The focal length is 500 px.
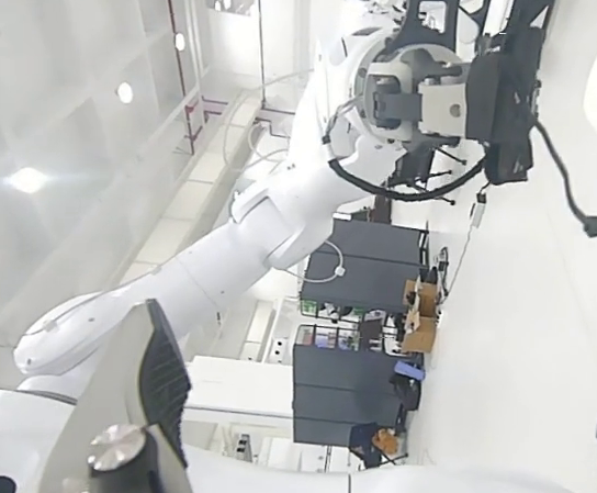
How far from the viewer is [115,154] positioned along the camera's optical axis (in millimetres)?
7044

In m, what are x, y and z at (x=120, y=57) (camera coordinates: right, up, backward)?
(-2.118, 2.361, -6.882)

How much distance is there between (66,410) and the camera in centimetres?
48.6

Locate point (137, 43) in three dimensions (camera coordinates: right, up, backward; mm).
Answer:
(-1978, 2645, -7116)

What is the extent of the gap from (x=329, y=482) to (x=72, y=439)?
0.401 meters

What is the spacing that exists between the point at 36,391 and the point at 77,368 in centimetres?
4.0

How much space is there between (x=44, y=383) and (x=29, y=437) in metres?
0.113

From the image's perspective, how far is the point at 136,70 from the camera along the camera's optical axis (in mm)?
7234

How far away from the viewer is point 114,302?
580 millimetres

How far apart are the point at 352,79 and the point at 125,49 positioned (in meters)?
7.356

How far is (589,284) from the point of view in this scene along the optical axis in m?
1.778

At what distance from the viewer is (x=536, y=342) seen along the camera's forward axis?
2248 mm

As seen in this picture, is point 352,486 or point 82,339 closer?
point 352,486

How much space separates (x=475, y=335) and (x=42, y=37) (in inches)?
213.56

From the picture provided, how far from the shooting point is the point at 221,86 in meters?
8.334

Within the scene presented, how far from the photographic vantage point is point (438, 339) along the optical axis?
184.12 inches

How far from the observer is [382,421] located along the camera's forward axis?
5.499m

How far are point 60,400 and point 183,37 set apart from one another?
8168 millimetres

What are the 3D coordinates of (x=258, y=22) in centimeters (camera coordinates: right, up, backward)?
(-48.8, 333.6, -772.6)
